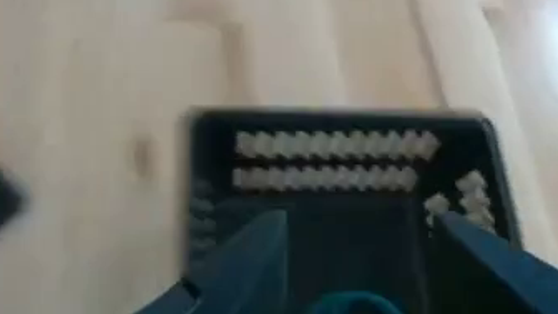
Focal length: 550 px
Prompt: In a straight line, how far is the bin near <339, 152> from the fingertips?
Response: 96 mm

